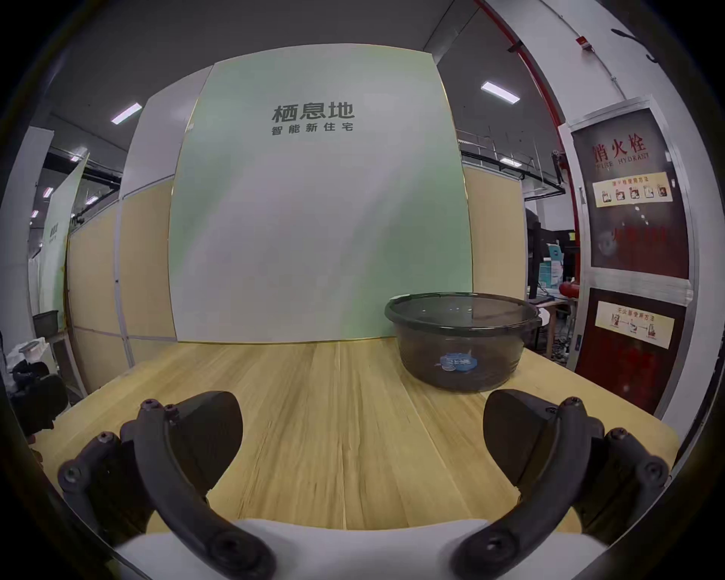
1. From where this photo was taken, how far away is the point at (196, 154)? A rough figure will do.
0.55m
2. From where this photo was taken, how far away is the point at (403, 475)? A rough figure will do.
0.20m
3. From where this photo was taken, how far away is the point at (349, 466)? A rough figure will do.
0.22m
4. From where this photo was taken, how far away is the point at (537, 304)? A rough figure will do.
0.97m
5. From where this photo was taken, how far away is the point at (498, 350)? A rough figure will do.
0.32m
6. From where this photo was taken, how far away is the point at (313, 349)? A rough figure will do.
0.62m
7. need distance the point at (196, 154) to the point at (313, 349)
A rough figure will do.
0.87m
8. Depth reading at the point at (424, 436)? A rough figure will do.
0.26m
